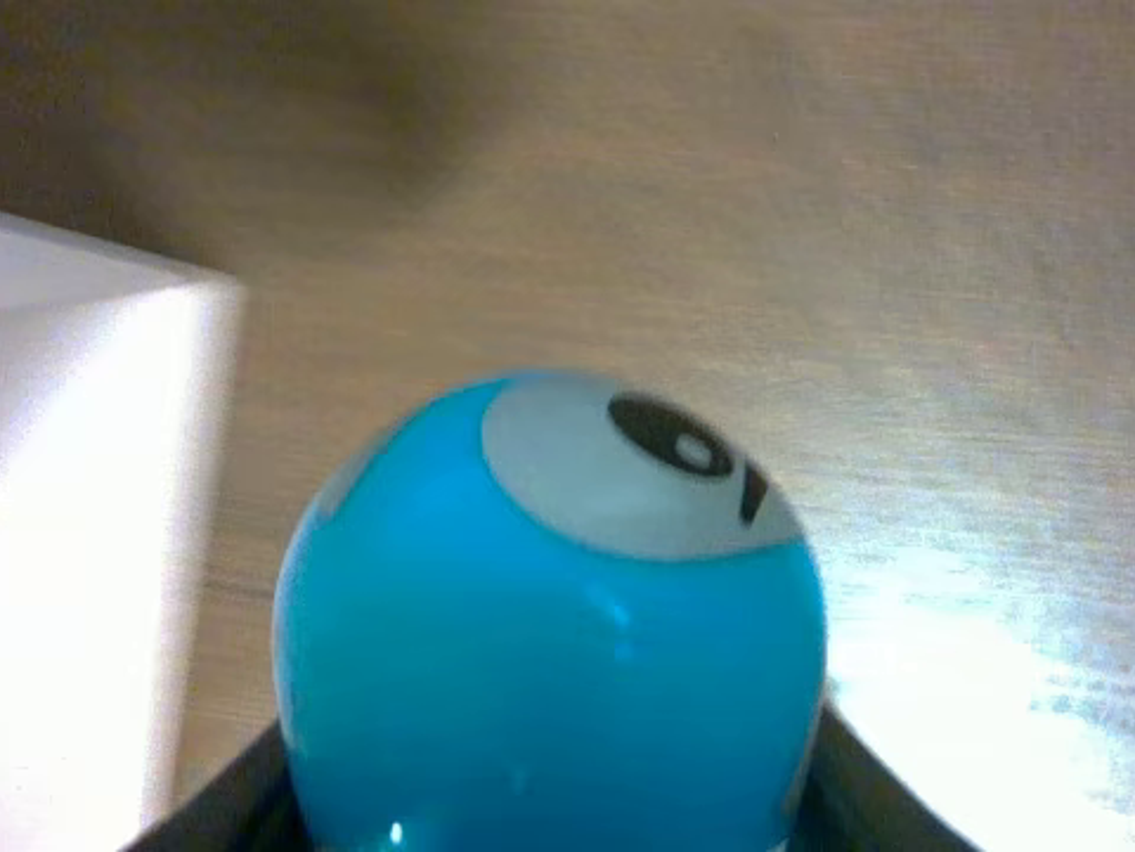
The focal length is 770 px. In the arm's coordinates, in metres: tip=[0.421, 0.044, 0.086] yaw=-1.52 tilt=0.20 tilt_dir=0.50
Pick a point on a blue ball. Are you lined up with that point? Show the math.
Blue ball: pixel (552, 628)
Where the gripper would land: (568, 472)
Gap right in the picture: about 0.004 m
Gap up in the picture: about 0.025 m (measured in the arm's xy plane; from this camera angle, the point appears below the landing spot)
Picture right, in the arm's axes = (cos(yaw), sin(yaw)) = (cos(-1.52), sin(-1.52)) = (0.051, -0.999)
Picture up, in the arm's axes = (-sin(yaw), cos(yaw)) = (0.999, 0.051)
Move = gap right * picture right + gap up * picture up = 0.004 * (0.051, -0.999) + 0.025 * (0.999, 0.051) = (0.025, -0.003) m
Target = tip + move = (0.421, 0.044) + (0.025, -0.003) = (0.446, 0.041) m
Distance to move = sqrt(0.025^2 + (-0.003)^2) = 0.025 m
Lined up (within 0.02 m)? 0.025 >= 0.02, so no
